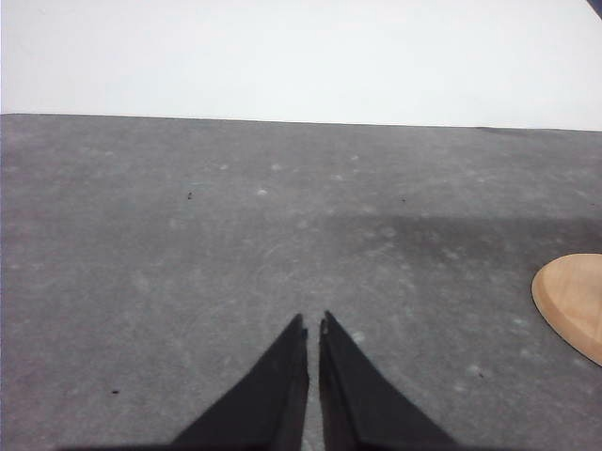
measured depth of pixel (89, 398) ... 9.5 inches.
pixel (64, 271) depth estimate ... 13.3 inches.
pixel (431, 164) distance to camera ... 23.0 inches.
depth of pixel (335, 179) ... 20.6 inches.
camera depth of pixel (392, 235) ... 16.4 inches.
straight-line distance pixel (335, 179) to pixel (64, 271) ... 12.0 inches.
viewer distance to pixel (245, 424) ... 2.9 inches.
